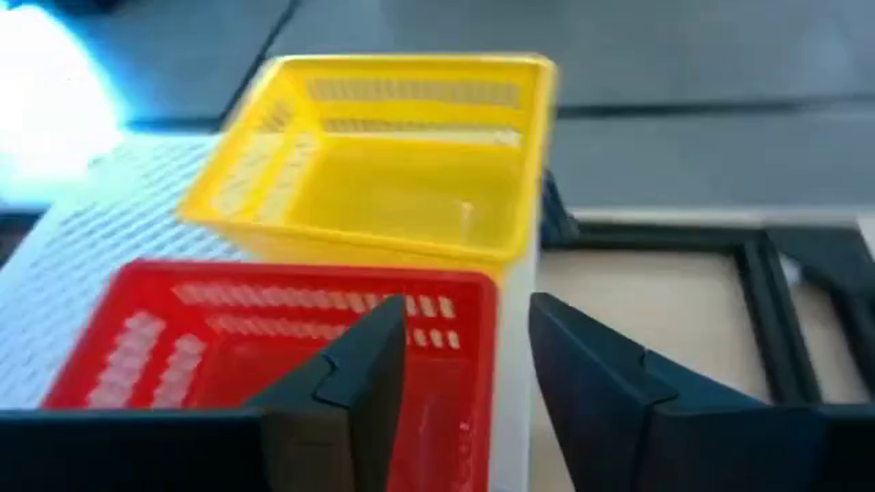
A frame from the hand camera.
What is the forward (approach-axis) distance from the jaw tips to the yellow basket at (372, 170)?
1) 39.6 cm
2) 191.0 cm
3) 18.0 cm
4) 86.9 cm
3
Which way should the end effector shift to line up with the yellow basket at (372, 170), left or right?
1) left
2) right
1
